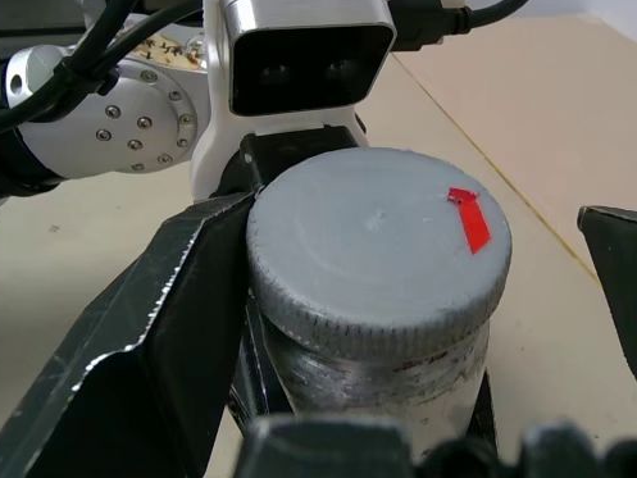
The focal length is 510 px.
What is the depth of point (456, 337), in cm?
7.8
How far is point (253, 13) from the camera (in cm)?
11.2
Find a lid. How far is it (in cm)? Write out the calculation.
Position in the image: (376, 239)
Edge pixels: (249, 253), (510, 253)
Span in the image = 510 - 249 = 261 px
Real span ≈ 4.3 cm
Distance from the camera = focal length · real span / span in the image = 510 · 4.3 / 261 = 8.4 cm
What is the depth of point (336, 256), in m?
0.081
